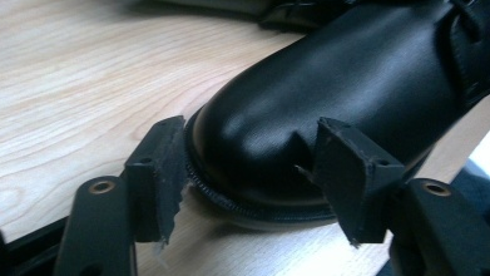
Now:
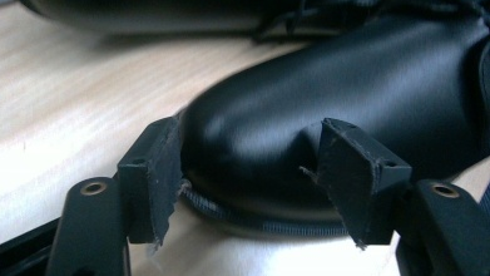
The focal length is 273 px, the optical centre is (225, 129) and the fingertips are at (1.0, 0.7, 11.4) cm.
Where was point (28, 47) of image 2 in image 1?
out of view
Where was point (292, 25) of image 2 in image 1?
[290, 15]
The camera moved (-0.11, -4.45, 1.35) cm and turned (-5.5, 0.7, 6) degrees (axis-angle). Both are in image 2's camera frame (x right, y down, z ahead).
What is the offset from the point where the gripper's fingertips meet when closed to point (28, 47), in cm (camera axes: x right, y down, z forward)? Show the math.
In image 1: out of view, so can't triangulate
Depth by eye ~ 15.8 cm
Right of the camera ~ -11.6 cm
Down from the camera ~ -4.8 cm
Offset = (right, down, depth) - fingertips = (-11.6, -4.8, 15.8) - (1.0, 0.7, 11.4) = (-12.6, -5.5, 4.4) cm
Would closing now pinch that exact spot? no
